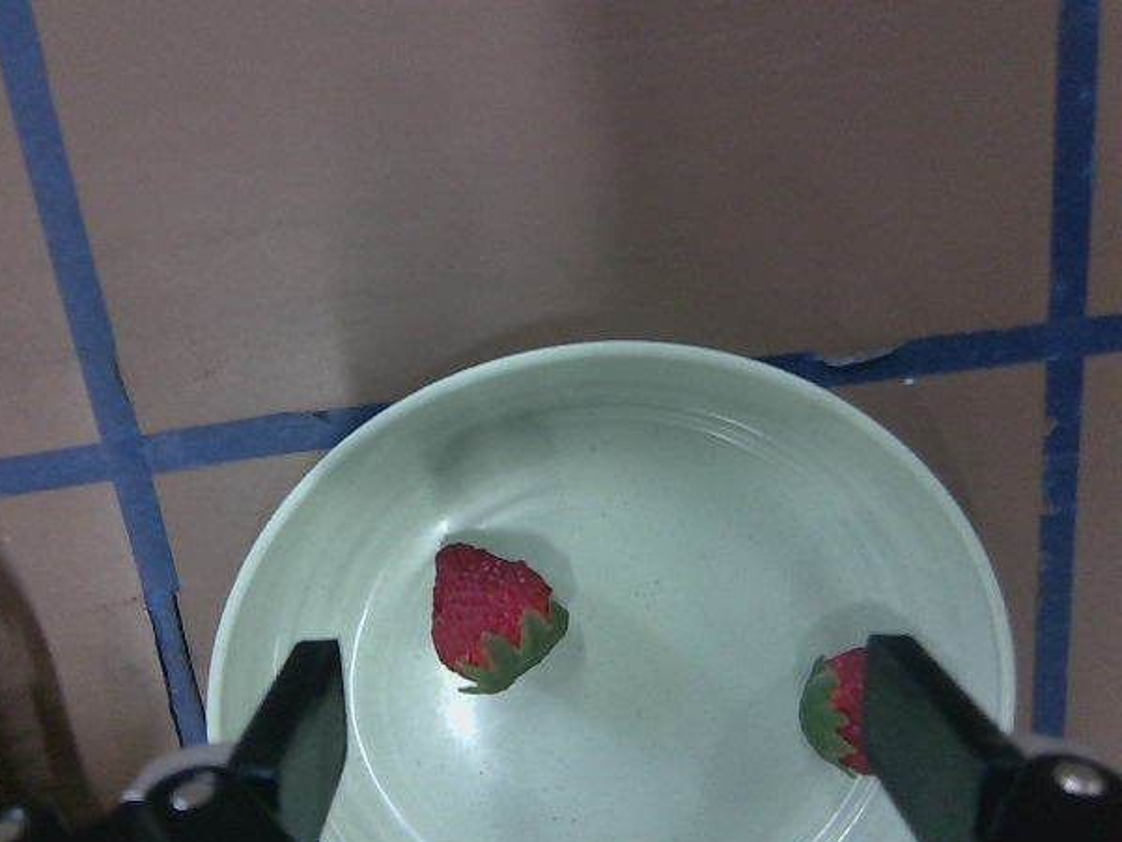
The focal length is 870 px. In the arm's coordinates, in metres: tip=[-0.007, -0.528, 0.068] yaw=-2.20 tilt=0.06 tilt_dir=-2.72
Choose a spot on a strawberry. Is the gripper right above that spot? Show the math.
Strawberry: at (497, 620)
Where the gripper would land: (577, 541)
Error right in the picture ≈ -0.020 m
Error up in the picture ≈ -0.011 m
Picture right, in the arm's axes = (cos(yaw), sin(yaw)) = (cos(-2.20), sin(-2.20)) = (-0.589, -0.808)
Picture up, in the arm's axes = (-sin(yaw), cos(yaw)) = (0.808, -0.589)
Move = error right × picture right + error up × picture up = -0.020 × (-0.589, -0.808) + (-0.011) × (0.808, -0.589) = (0.003, 0.023) m
Goal = tip + move = (-0.007, -0.528) + (0.003, 0.023) = (-0.004, -0.505) m
Length of the move = √(0.003² + 0.023²) = 0.023 m
Lined up (within 0.02 m)? 0.023 ≥ 0.02, so no
